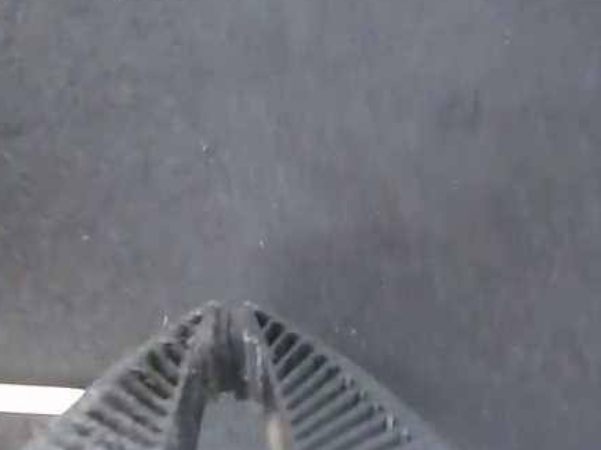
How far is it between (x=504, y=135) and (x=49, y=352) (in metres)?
0.121

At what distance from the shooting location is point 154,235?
0.151 metres

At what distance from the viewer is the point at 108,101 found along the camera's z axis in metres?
0.155

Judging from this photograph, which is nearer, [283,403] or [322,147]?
[283,403]

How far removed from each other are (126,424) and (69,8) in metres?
0.112

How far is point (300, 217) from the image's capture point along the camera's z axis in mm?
152

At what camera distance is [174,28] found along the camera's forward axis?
0.158 metres

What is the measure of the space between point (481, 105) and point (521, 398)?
71 mm

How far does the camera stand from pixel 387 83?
15.7cm

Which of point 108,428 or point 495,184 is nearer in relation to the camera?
point 108,428

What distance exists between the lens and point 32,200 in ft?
0.498

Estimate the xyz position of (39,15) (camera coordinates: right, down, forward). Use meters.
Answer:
(-0.066, -0.053, 0.158)

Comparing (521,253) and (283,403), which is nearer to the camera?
(283,403)

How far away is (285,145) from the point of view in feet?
0.506

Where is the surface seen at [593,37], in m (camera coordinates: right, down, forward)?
(0.072, -0.046, 0.159)

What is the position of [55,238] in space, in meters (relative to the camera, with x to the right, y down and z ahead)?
(-0.059, 0.003, 0.151)

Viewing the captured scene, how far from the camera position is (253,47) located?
0.517ft

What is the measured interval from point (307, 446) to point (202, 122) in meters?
0.090

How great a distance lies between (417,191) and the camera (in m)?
0.153

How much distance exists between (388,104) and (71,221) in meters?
0.083

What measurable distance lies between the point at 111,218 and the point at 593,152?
4.65 inches
